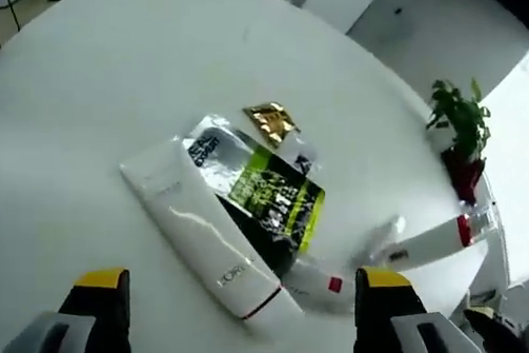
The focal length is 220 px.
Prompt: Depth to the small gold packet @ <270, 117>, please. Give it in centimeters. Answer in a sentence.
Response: In camera coordinates, the small gold packet @ <270, 117> has a depth of 28.1 cm.

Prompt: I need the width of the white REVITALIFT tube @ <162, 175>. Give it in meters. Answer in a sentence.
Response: Edge to edge, the white REVITALIFT tube @ <162, 175> spans 0.048 m.

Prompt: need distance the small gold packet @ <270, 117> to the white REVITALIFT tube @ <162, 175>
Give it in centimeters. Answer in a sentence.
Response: The distance from the small gold packet @ <270, 117> to the white REVITALIFT tube @ <162, 175> is 16.2 cm.

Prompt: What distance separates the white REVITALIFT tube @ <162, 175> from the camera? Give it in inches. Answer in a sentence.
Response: The white REVITALIFT tube @ <162, 175> sits 7.1 in from the camera.

